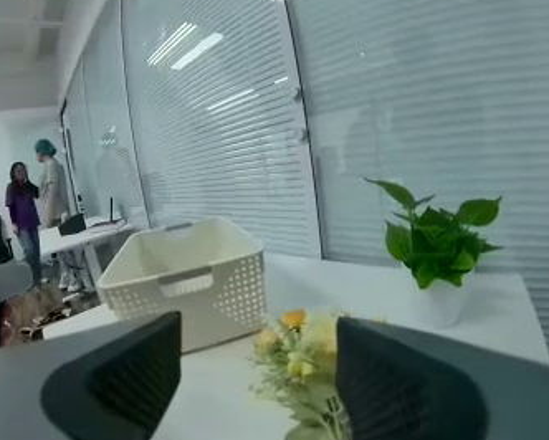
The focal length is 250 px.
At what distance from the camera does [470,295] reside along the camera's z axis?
0.383 meters

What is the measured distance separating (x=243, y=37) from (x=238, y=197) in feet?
1.676

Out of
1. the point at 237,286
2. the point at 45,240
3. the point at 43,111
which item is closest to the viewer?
the point at 237,286

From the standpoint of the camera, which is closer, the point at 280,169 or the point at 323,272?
the point at 323,272

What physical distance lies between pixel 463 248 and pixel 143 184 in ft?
4.736

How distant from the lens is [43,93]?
8.438 feet

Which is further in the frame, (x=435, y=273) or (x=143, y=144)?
(x=143, y=144)

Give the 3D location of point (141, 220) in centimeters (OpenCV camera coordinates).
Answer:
(-83.0, 1.5, 145.1)

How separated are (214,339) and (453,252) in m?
0.369

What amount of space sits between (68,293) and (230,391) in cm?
284.4

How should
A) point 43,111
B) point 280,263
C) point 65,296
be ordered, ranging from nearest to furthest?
1. point 280,263
2. point 65,296
3. point 43,111

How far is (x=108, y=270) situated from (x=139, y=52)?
1219 mm

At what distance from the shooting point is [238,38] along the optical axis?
2.110ft

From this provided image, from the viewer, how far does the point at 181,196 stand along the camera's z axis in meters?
1.070

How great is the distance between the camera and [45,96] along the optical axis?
2.601 m

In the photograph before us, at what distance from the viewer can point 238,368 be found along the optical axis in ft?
1.079

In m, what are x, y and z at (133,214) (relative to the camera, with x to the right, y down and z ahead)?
(-0.936, -0.027, 1.523)

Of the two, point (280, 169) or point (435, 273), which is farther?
point (280, 169)

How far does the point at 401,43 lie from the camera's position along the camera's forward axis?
0.413 metres

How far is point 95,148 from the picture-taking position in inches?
72.37

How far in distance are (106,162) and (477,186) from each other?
215.7 centimetres

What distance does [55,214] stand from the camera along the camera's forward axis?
211.5cm

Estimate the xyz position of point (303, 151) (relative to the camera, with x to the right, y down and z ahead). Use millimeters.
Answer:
(75, -175, 620)
